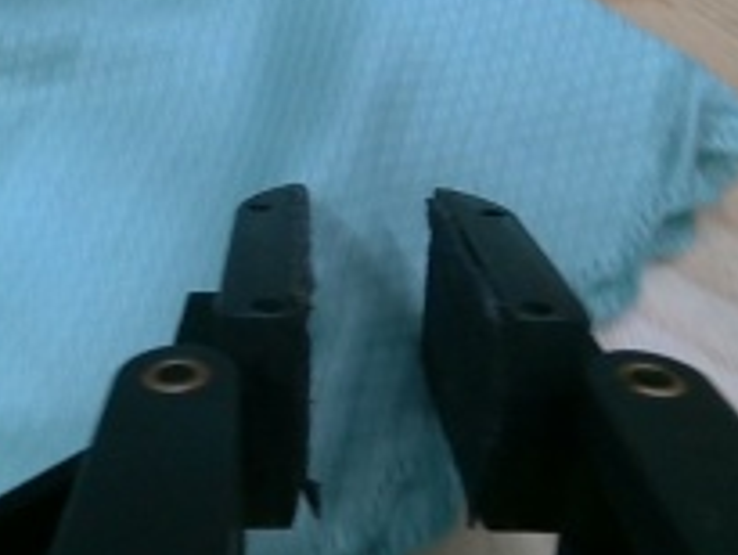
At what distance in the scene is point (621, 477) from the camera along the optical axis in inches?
2.48

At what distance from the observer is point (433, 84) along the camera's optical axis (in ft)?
0.391

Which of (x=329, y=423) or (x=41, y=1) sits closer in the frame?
(x=329, y=423)

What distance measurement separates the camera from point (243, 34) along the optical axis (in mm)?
128

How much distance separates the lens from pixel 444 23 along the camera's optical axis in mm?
122

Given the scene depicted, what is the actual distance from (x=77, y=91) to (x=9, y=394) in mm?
50

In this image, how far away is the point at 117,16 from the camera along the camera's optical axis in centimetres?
12.9

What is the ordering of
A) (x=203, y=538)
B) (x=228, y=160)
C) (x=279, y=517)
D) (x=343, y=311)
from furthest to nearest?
(x=228, y=160) > (x=343, y=311) > (x=279, y=517) > (x=203, y=538)

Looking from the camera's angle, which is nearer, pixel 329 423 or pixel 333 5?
pixel 329 423

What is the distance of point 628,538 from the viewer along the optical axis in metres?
0.066

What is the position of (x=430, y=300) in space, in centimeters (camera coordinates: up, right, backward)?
(-0.3, 0.7, -9.3)

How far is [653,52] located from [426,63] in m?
0.033

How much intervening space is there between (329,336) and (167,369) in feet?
0.099

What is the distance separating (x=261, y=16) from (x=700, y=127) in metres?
0.070

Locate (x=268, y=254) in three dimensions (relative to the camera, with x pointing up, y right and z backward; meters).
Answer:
(0.002, -0.011, -0.080)

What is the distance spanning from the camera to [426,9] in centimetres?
12.2

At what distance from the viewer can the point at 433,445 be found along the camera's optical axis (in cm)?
10.4
